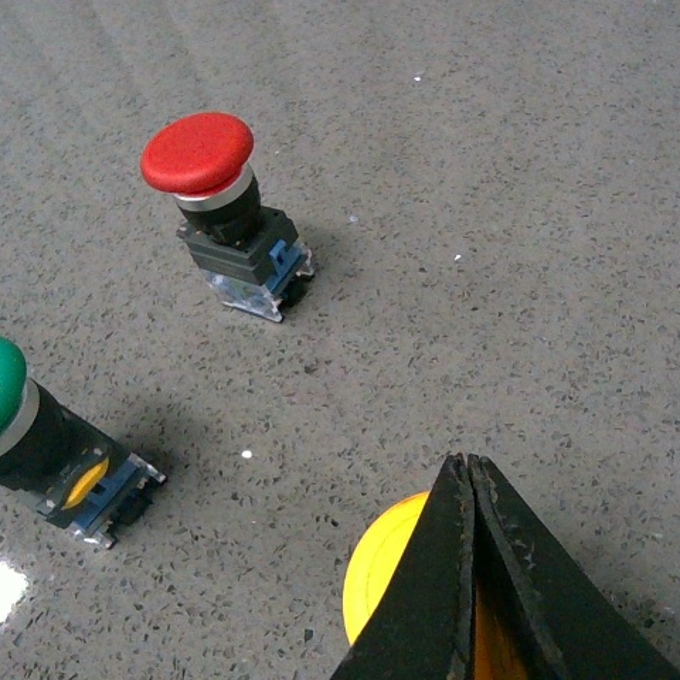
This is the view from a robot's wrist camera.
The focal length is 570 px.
* **required jaw opening for the red button at (200, 152):** 4 centimetres
